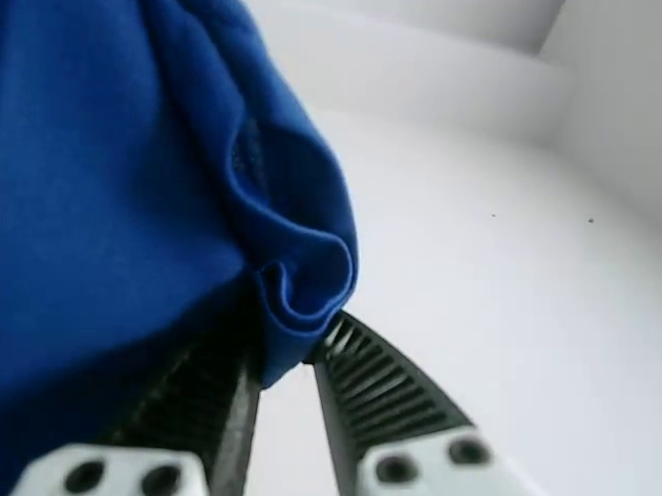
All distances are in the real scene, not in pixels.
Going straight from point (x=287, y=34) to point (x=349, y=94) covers 0.172 m.
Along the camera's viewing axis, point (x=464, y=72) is 1.022 m out.
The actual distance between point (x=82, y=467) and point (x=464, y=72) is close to 1.082 m.
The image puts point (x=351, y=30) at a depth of 0.956 m.
